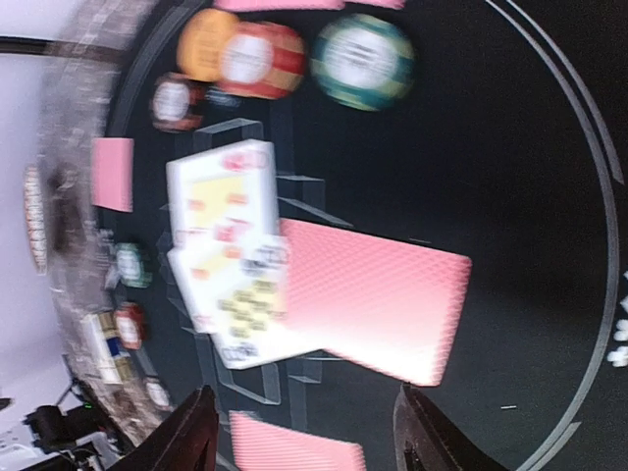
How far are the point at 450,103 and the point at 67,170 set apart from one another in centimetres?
48.7

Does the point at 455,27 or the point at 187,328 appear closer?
the point at 455,27

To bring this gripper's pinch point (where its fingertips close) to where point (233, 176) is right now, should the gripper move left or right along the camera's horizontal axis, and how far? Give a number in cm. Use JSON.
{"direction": "left", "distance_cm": 4.1}

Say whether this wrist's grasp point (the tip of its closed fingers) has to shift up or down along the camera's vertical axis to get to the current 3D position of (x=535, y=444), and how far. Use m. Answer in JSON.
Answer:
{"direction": "down", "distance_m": 0.042}

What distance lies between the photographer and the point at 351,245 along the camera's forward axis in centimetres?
15.0

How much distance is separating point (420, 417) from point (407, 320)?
64 millimetres

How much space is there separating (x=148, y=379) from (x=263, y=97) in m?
0.297

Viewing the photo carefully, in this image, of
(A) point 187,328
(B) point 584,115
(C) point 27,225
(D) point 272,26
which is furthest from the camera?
(C) point 27,225

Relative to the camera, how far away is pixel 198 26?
18.5 cm

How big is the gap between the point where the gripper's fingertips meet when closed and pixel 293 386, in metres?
0.098

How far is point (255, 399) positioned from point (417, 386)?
0.117 metres

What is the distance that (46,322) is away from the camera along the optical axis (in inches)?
23.95

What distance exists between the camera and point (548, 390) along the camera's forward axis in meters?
0.104

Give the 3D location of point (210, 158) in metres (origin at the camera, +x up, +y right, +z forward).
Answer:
(0.048, -0.058, 0.197)

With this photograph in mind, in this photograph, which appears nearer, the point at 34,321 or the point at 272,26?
the point at 272,26

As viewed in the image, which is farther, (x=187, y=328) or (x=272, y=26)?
(x=187, y=328)

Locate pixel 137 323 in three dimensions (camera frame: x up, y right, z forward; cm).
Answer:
(-8.2, -15.8, 28.4)

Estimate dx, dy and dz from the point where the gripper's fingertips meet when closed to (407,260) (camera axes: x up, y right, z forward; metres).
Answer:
(0.042, 0.042, 0.042)

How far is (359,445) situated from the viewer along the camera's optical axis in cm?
16.3

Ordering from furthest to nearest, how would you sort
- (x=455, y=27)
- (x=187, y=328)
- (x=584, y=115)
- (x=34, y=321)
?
(x=34, y=321)
(x=187, y=328)
(x=455, y=27)
(x=584, y=115)

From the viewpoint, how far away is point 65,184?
406 mm

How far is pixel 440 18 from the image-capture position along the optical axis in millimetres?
109

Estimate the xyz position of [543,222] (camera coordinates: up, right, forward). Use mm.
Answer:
(5, 87, 101)

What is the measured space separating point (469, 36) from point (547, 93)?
3.7 centimetres

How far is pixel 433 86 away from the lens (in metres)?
0.118

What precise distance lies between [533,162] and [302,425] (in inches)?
7.35

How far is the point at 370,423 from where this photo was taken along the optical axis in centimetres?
15.7
